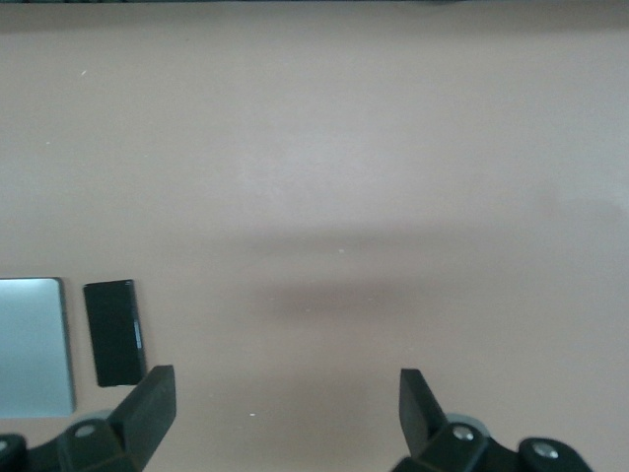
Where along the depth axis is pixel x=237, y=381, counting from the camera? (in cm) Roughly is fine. Close to 57 centimetres.
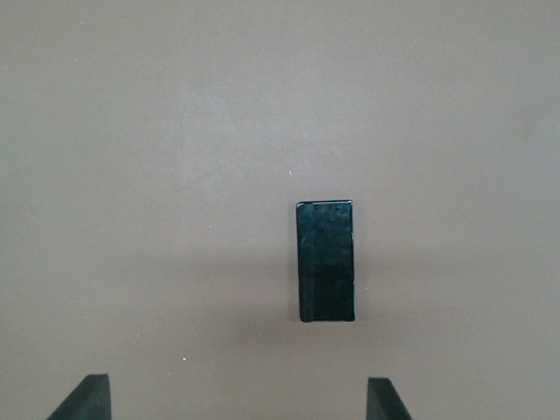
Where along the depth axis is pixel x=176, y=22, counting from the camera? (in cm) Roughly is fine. Close to 55 centimetres.
